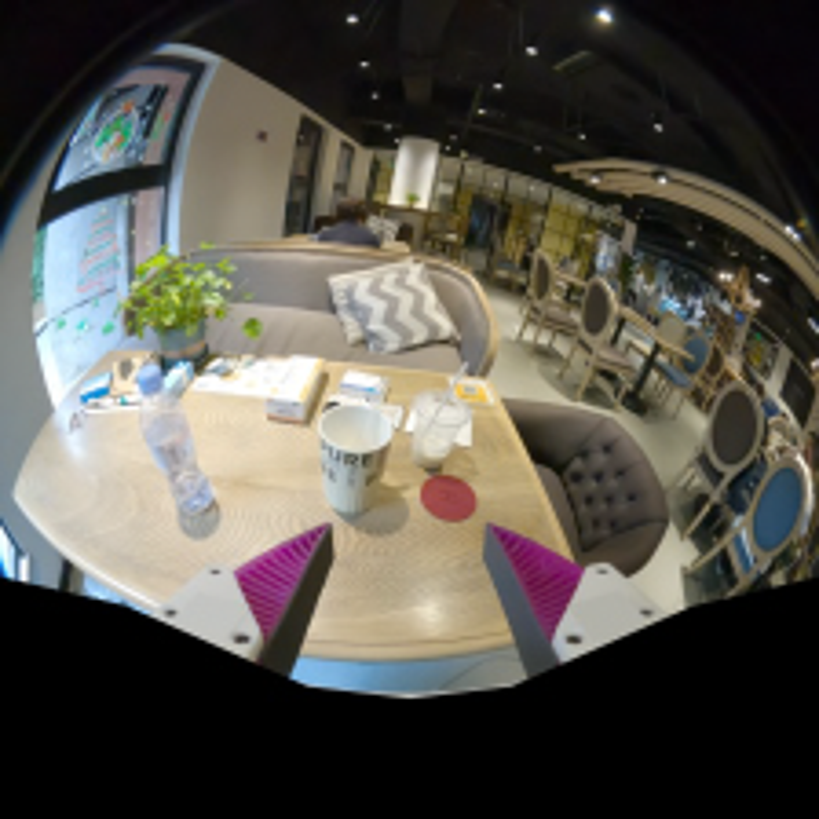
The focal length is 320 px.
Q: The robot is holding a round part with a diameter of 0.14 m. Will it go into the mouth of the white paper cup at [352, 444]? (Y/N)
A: N
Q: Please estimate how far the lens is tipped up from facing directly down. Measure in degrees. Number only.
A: 54
